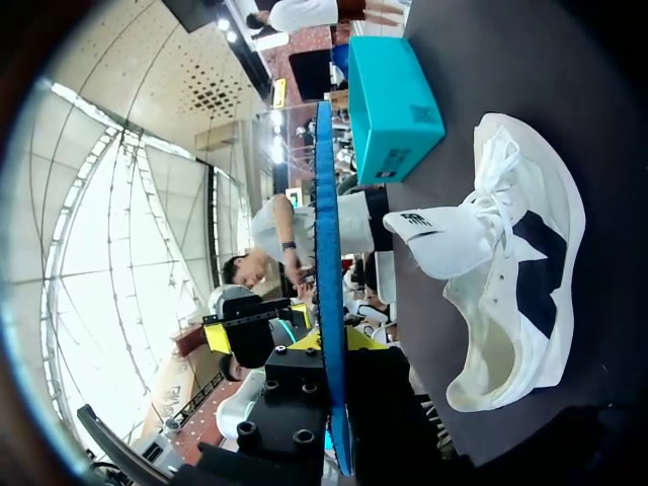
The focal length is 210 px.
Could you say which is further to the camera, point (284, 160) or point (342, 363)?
point (284, 160)

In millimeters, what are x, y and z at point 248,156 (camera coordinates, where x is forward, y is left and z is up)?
(5686, 2749, 2841)

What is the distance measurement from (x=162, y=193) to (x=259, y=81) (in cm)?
422.9

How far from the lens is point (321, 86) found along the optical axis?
4.850 m

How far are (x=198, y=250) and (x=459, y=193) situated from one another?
6.603 metres

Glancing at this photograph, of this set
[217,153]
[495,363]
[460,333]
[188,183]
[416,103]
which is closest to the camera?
[495,363]

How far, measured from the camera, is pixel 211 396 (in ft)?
8.897

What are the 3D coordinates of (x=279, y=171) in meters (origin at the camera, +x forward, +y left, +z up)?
(6.329, 1.864, 2.478)

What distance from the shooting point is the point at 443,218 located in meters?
0.133

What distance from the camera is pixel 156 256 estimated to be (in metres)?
3.699

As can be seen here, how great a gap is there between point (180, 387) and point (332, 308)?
5.750 m

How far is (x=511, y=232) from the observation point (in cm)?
11.8

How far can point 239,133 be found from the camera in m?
5.209

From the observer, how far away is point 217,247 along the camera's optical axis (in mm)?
5995

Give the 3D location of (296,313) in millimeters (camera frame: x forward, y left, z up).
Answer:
(259, 53, -82)

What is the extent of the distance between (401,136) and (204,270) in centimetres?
663.5

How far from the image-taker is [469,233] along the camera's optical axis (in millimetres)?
126

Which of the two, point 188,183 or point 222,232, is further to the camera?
point 222,232

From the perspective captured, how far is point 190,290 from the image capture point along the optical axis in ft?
15.888

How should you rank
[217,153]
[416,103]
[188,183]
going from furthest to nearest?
[217,153]
[188,183]
[416,103]

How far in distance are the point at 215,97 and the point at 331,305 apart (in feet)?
23.491
